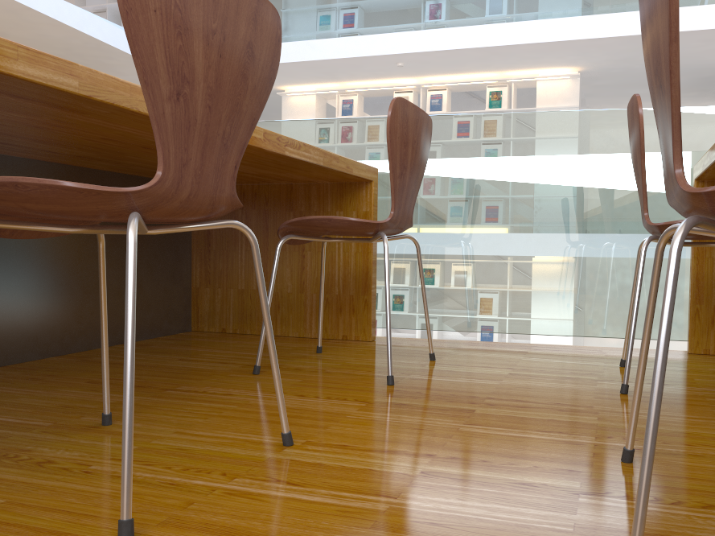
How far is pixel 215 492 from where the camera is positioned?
943 millimetres

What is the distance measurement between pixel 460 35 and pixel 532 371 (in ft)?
19.3

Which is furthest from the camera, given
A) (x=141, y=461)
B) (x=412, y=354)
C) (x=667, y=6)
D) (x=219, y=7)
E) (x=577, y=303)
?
(x=577, y=303)

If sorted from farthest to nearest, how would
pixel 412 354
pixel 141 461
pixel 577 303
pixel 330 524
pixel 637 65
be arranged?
pixel 637 65, pixel 577 303, pixel 412 354, pixel 141 461, pixel 330 524

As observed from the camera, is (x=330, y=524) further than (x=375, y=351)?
No

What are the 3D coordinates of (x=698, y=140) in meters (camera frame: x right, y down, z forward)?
(1.11, -0.41, 2.31)

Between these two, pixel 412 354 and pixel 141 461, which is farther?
pixel 412 354

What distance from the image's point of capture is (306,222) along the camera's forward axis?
1795 millimetres

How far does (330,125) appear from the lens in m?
2.64

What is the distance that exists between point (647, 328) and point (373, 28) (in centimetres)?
707

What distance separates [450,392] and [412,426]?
1.11ft

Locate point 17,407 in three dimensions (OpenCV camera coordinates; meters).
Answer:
(-0.67, 0.28, 1.42)

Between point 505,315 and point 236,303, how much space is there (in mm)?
986

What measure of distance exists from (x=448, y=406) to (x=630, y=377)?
63 cm

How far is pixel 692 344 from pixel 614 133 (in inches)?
29.0

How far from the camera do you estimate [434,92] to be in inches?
335

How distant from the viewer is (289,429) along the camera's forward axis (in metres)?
1.27

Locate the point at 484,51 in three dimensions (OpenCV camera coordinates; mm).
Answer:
(1287, -2193, 7238)

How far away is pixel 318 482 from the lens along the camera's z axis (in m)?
0.98

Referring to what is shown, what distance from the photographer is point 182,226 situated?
104cm

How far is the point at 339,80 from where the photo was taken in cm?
861

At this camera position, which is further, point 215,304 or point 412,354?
point 215,304

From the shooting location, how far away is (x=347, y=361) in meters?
2.04
